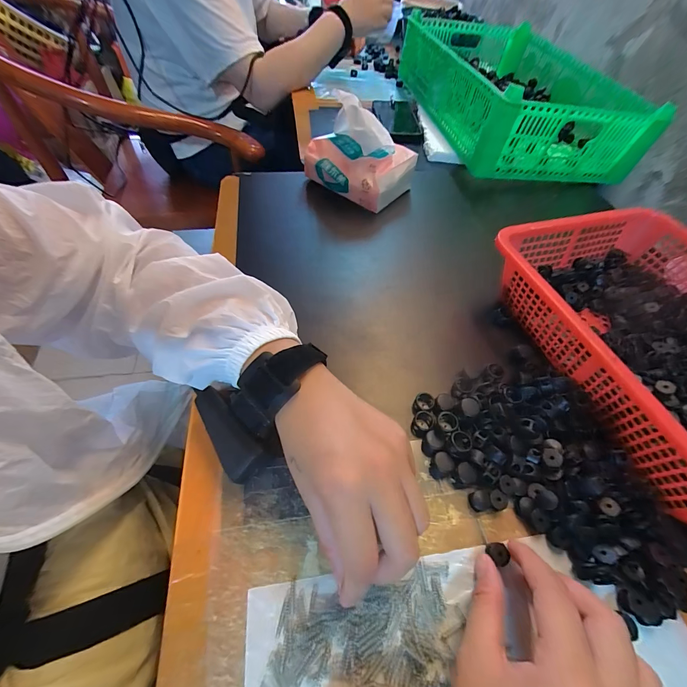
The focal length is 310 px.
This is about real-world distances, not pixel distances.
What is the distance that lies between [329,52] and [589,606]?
36.93 inches

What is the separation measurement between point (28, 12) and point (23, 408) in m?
1.81

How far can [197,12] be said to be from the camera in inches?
22.28

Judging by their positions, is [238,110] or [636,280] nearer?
[636,280]

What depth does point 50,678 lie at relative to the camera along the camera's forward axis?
231 millimetres

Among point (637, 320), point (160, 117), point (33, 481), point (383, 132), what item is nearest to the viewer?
point (33, 481)

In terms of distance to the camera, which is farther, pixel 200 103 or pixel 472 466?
pixel 200 103

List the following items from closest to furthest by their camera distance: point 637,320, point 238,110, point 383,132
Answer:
point 637,320
point 383,132
point 238,110

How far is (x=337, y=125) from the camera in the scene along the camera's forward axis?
0.44m

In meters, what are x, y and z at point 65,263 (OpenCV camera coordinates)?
(-0.199, -0.057, 0.231)

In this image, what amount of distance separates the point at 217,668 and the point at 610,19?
3.504 ft

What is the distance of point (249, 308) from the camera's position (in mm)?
261

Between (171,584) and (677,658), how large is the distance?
31.2cm

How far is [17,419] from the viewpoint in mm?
202

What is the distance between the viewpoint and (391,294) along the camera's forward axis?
35.8 cm

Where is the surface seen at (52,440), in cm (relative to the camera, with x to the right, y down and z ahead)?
(-20.8, 7.0, 23.0)

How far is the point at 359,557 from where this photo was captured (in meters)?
0.17

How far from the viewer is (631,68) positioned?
55.6cm

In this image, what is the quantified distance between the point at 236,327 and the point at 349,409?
0.10m

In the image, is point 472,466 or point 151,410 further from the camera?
point 151,410

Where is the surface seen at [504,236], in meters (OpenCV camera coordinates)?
(0.159, -0.105, 0.307)

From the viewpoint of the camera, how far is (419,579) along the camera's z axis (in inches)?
7.91

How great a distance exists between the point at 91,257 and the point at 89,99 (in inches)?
23.07
